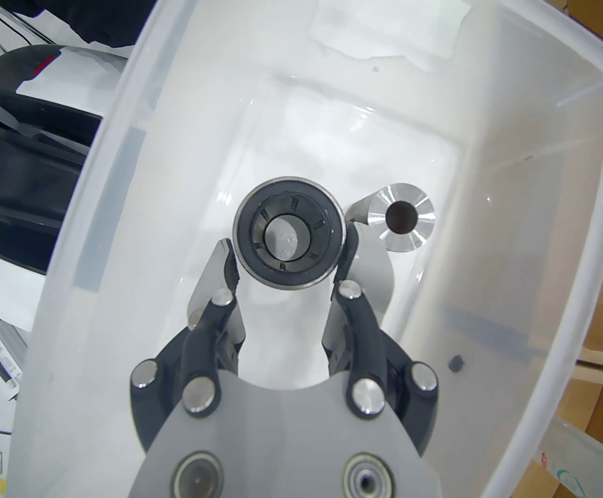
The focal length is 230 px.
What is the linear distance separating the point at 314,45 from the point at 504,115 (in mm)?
133

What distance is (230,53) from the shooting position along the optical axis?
149 millimetres

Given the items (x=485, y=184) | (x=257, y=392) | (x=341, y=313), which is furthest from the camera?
(x=485, y=184)

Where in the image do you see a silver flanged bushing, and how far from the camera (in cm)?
(402,216), 12.3 cm

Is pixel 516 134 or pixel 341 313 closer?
pixel 341 313

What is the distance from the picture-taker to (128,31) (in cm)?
35.2

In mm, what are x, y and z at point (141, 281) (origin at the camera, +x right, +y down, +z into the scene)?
(-106, 29, 153)

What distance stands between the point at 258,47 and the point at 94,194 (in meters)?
0.148

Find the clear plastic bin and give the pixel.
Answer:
(518,188)

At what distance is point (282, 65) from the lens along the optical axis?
0.160 meters

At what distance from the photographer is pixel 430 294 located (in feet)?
0.529

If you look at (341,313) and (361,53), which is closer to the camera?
(341,313)

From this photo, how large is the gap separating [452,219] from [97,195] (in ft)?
0.678

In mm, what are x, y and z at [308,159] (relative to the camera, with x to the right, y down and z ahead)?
(9, -60, 169)

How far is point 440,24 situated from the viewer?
0.173 meters

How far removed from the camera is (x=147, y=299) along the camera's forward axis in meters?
0.156

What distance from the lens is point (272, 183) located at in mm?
100

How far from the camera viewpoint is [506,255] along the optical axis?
113mm

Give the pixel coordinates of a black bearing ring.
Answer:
(287, 237)

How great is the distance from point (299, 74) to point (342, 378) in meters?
0.190
